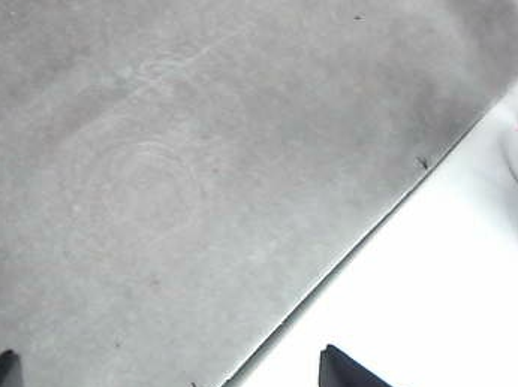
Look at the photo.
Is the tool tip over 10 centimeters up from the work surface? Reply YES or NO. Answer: YES
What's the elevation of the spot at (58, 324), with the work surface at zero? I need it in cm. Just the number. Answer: 0.0
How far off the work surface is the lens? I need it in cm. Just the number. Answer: 31.1
